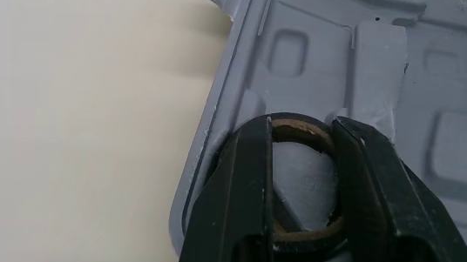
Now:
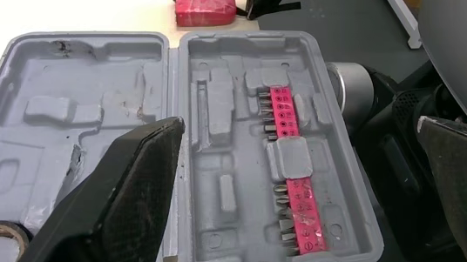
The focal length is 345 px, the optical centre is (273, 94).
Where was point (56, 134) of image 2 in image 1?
[359, 10]
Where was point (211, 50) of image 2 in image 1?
out of view
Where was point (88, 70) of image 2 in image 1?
out of view
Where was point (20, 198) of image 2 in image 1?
[320, 92]
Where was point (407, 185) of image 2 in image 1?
out of view
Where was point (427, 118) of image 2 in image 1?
on the gripper
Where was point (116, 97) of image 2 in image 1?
out of view
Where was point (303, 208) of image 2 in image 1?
out of view
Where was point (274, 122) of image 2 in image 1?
out of view
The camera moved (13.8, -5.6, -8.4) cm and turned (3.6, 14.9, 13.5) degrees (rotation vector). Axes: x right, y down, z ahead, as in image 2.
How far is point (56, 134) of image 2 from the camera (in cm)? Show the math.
In image 1: (359, 10)
Lens distortion: small
Without the rotation = (359, 10) rotated by (-3.6, -14.9, -13.5) degrees = (249, 28)
Shift in x = 249 - 56 = 193 px
Pixels from centre = 249 - 273 = -24 px
Depth = (focal length × move right - pixels from centre × move ahead) / shift = (345 × 13.8 - (-24) × (-8.4)) / 193 = (4761 - 201.6) / 193 = 4559.4 / 193 = 23.6 cm
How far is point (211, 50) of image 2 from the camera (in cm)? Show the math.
In image 1: out of view, so can't triangulate
Estimated depth ≈ 30.0 cm
